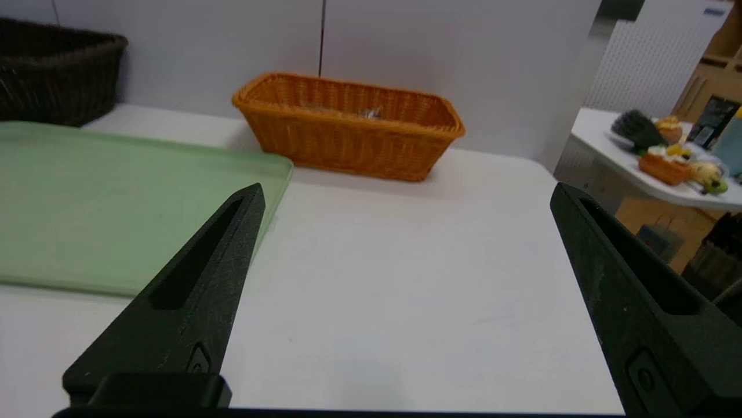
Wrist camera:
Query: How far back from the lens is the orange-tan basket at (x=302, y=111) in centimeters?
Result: The depth of the orange-tan basket at (x=302, y=111) is 44.2 centimeters.
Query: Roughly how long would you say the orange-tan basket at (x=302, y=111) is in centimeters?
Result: The estimated length of the orange-tan basket at (x=302, y=111) is 25.6 centimeters.
